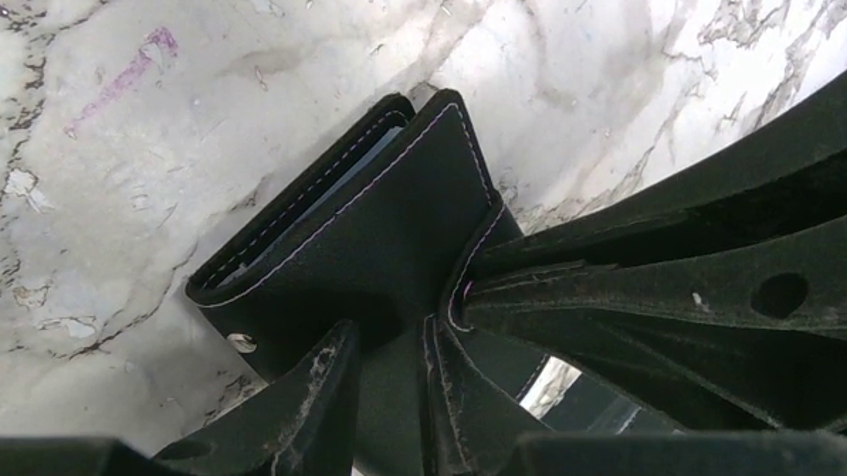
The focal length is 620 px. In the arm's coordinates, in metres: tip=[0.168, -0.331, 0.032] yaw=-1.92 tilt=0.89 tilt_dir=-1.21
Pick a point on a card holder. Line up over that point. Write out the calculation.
Card holder: pixel (358, 248)
Spot straight below the gripper: (371, 323)
Gap right in the image ≈ -0.004 m
Gap up in the image ≈ 0.021 m
Image right, in the arm's axes = (cos(yaw), sin(yaw)) = (cos(-1.92), sin(-1.92)) = (-0.342, -0.940)
Image up, in the arm's axes = (-sin(yaw), cos(yaw)) = (0.940, -0.342)
Move = gap right × image right + gap up × image up = -0.004 × (-0.342, -0.940) + 0.021 × (0.940, -0.342) = (0.021, -0.003) m
Target = tip + move = (0.168, -0.331) + (0.021, -0.003) = (0.189, -0.334) m
Length of the move = √(0.021² + (-0.003)²) = 0.021 m
Lined up already (within 0.02 m)? 0.021 ≥ 0.02, so no
